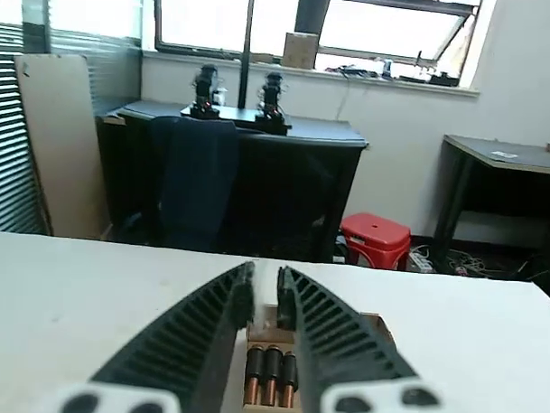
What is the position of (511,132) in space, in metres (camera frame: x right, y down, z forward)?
(1.303, -0.408, 2.233)

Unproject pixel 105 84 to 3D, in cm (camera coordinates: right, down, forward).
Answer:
(-68.9, -49.5, 167.7)

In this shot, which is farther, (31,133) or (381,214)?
(381,214)

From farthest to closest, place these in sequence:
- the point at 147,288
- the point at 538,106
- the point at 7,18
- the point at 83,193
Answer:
the point at 538,106 > the point at 83,193 > the point at 7,18 > the point at 147,288

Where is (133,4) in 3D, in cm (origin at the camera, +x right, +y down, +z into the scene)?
(-63.6, -90.4, 185.4)

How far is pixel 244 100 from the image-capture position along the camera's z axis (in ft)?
5.453

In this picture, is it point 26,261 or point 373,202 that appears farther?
point 373,202

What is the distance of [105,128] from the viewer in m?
1.705

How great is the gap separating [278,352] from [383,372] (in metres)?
0.378

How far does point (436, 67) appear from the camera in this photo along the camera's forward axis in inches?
85.17

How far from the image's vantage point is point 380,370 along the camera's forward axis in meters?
0.086

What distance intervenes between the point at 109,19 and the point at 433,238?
2056 millimetres

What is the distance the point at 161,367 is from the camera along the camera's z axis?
0.088m

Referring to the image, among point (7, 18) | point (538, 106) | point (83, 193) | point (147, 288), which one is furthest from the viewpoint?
point (538, 106)

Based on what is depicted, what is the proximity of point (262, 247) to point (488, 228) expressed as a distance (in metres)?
2.027

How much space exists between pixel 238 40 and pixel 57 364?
6.598 feet

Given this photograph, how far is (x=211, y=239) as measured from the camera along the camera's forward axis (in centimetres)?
73.0

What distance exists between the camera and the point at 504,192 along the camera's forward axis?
88.83 inches

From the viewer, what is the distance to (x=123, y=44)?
1.822m

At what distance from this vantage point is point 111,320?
0.483m

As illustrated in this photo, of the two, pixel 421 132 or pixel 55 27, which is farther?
pixel 421 132

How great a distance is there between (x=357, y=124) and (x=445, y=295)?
174.6 cm

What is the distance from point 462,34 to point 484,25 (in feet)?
0.348
